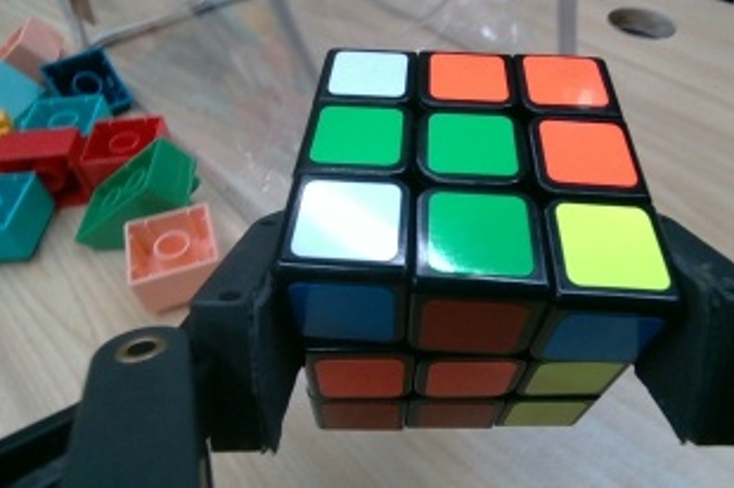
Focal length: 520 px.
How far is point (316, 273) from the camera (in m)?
0.07
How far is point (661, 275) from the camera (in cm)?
7.0
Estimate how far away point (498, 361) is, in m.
0.08
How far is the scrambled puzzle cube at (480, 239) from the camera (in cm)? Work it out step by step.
Real size ~ 5.3 cm
Endpoints: (282, 239), (661, 239)
Size in pixels = 661 - 282 = 379 px
Distance = focal length * real size / size in pixels = 520 * 5.3 / 379 = 7.3 cm
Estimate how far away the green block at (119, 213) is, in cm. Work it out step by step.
Real size ~ 5.5 cm
Endpoints: (82, 243), (190, 158)
Size in pixels = sqrt((190 - 82)**2 + (243 - 158)**2) = 137 px
Distance = focal length * real size / size in pixels = 520 * 5.5 / 137 = 20.9 cm
